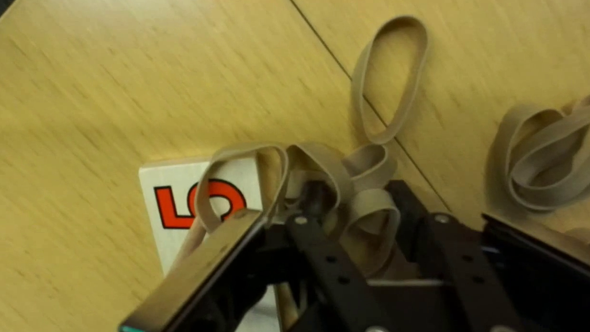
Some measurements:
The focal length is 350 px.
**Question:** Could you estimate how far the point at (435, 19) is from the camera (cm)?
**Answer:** That's 14.7 cm.

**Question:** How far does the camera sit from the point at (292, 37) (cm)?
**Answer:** 14.9 cm, roughly.

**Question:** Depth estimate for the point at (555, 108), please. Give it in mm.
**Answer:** 147 mm from the camera.

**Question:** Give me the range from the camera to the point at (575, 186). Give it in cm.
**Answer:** Approximately 14.4 cm.

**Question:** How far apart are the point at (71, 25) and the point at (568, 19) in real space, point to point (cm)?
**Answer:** 20.8 cm

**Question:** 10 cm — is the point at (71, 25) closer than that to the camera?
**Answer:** no

